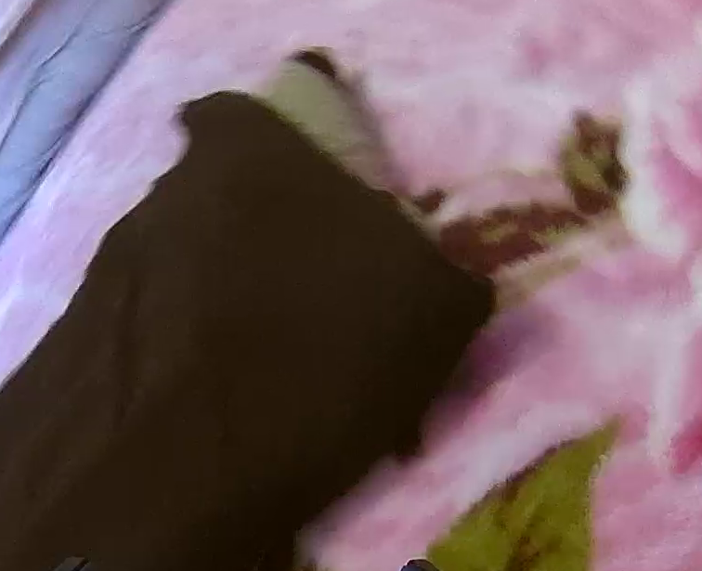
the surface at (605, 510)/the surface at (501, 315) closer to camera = the surface at (605, 510)
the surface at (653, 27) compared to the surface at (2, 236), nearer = the surface at (653, 27)
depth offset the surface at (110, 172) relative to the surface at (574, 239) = 38.4 centimeters
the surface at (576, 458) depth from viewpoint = 15.0 centimeters
